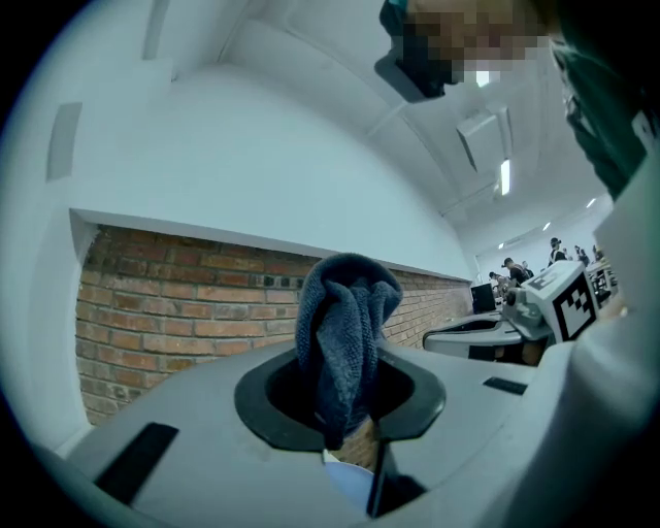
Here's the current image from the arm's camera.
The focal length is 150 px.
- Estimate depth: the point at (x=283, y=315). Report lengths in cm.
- 56.5 centimeters, roughly.
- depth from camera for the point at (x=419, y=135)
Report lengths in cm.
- About 151.9 centimeters from the camera.
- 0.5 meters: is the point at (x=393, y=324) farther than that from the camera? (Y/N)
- Y
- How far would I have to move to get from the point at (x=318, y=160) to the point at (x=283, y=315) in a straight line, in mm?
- About 802 millimeters.
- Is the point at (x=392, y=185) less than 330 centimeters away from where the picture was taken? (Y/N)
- Y
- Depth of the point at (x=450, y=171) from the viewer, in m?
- 2.040 meters or so.
